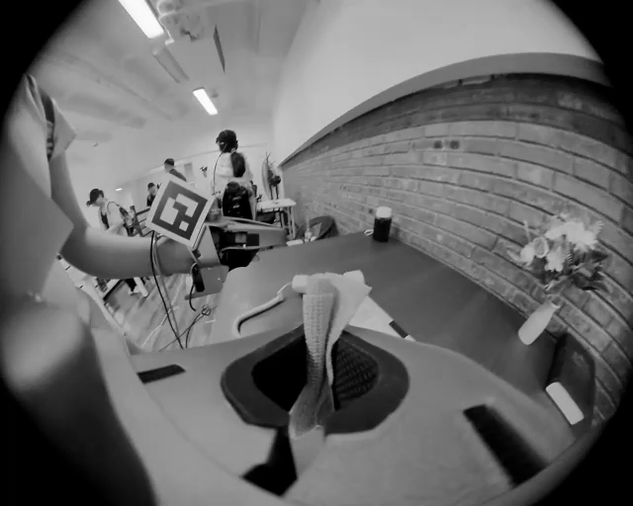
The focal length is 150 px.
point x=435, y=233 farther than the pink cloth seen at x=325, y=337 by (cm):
44
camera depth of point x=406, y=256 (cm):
57
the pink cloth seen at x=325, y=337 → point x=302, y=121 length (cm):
189
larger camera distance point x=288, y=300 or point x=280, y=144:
point x=280, y=144
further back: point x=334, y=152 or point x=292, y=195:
point x=292, y=195
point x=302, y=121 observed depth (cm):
130
